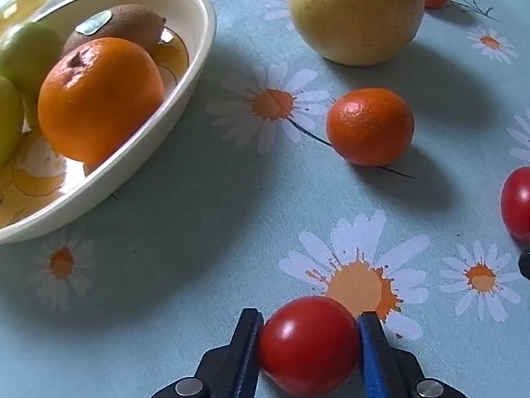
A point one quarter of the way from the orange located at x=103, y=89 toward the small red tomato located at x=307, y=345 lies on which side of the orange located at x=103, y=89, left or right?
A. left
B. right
B. right
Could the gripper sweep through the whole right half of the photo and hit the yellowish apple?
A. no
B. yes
B. yes
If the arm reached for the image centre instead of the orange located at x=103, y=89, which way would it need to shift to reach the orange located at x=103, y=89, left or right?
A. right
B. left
B. left
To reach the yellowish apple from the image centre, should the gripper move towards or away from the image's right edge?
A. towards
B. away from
A. towards
